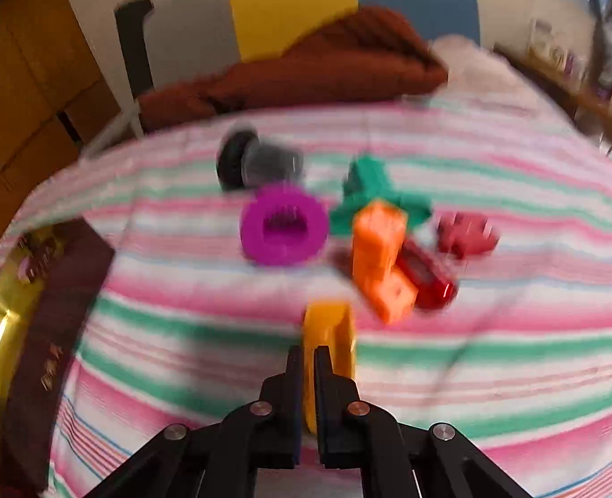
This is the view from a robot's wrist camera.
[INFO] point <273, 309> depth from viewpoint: 168 mm.
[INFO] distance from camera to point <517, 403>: 105 mm.
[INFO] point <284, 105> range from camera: 328 mm.
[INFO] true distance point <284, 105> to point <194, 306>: 278 mm.
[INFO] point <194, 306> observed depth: 176 mm.
